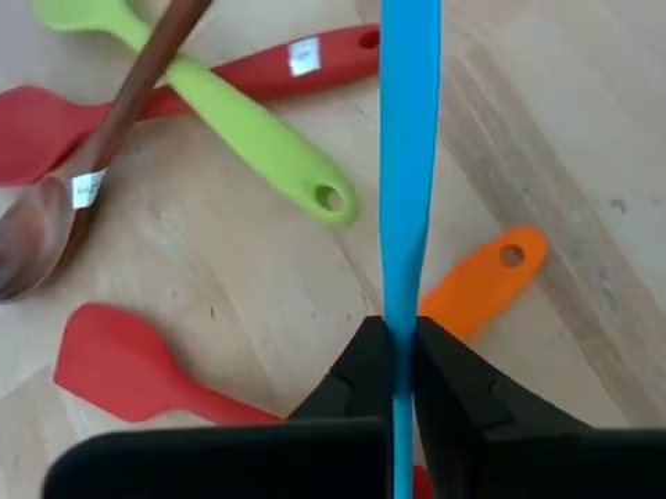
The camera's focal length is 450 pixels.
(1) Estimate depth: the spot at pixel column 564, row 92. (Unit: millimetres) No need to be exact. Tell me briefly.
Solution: 124 millimetres.
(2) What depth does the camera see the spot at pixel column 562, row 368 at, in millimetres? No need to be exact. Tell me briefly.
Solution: 116 millimetres or so.
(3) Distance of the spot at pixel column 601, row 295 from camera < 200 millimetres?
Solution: Yes
